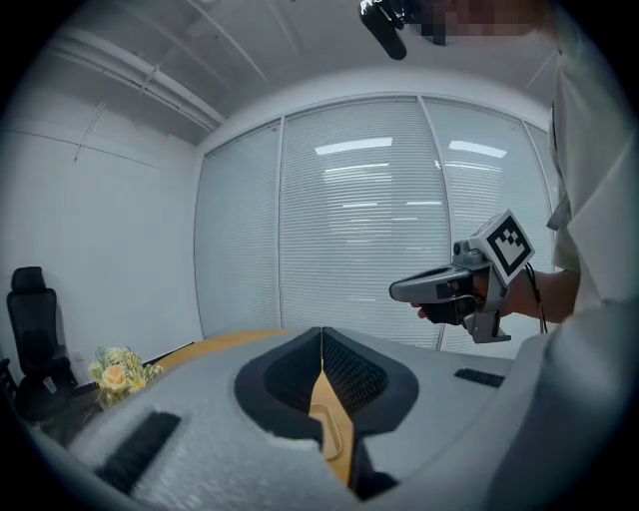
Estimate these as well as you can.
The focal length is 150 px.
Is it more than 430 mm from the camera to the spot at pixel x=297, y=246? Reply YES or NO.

YES

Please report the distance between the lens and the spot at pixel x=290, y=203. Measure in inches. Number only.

40.3

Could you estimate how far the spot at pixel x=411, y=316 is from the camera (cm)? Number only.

80.2

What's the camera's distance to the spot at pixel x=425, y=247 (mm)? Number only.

778

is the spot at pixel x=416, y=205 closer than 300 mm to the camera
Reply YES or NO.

NO

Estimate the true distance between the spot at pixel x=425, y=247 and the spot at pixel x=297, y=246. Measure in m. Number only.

0.808

